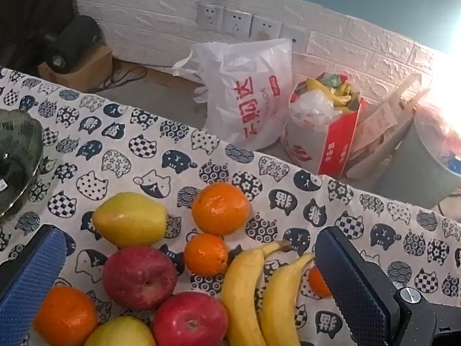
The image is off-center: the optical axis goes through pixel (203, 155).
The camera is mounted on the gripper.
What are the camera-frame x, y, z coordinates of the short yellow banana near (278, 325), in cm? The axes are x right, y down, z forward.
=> (9.0, 18.7, 27.2)
